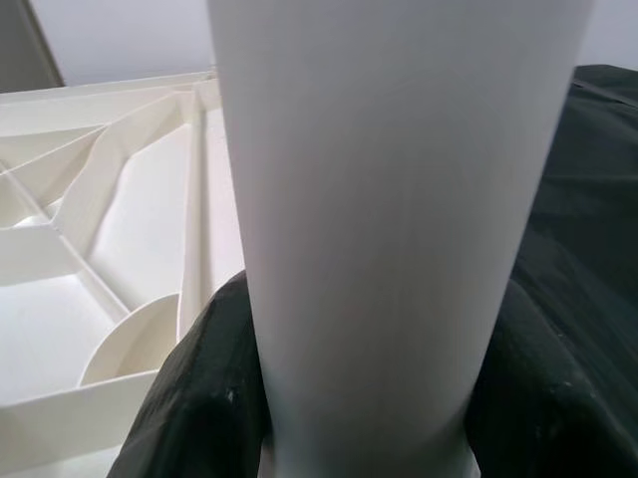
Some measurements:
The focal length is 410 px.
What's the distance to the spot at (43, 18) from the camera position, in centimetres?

about 52.5 cm

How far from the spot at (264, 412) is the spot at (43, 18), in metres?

about 0.660 m

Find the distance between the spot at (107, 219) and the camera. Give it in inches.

about 11.1 in

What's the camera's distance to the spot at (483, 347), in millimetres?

about 59 mm

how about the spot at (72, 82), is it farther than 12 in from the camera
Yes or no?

yes

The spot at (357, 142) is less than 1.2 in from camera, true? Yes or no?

no

